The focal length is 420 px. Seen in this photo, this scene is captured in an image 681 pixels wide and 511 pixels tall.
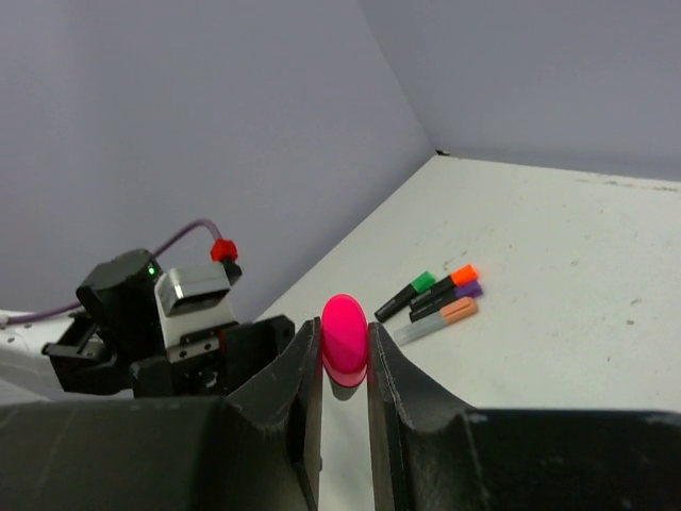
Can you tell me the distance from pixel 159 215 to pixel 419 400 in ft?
2.586

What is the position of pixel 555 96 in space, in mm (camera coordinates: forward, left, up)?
(589, -294, 236)

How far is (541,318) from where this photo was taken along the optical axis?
0.477 meters

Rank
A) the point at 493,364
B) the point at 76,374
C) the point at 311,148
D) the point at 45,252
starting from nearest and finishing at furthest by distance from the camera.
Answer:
the point at 76,374 < the point at 493,364 < the point at 45,252 < the point at 311,148

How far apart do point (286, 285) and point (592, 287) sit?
61.0cm

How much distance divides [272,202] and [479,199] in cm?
40.2

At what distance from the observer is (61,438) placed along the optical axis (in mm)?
32

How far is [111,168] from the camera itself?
0.712 metres

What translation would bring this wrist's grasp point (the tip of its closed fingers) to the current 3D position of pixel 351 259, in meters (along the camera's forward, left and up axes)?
(0.670, -0.007, 0.023)

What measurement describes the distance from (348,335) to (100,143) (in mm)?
734

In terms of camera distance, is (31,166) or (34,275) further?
(34,275)

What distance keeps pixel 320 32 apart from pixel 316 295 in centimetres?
50.3

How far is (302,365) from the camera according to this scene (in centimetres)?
9.8

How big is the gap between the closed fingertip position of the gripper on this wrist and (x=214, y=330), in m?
0.218

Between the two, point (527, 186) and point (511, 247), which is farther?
point (527, 186)

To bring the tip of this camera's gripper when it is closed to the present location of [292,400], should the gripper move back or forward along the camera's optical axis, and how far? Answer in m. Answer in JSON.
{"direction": "back", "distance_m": 0.072}

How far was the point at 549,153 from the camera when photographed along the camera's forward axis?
68.1 cm

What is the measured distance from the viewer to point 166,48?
69.6 centimetres

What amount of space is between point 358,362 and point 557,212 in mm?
554

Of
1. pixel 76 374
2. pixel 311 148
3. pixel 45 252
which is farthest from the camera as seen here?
pixel 311 148

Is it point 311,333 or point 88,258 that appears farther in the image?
point 88,258

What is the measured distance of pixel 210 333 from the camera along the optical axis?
1.096 feet

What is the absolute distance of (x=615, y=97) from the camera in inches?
20.28

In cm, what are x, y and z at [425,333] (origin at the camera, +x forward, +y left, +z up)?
(55.8, -10.1, -9.6)

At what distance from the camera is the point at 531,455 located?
3.1cm

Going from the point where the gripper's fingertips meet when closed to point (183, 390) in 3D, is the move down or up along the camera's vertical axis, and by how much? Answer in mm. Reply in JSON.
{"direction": "down", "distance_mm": 79}

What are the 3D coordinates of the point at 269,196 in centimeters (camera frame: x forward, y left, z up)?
(84.7, 16.0, 13.3)
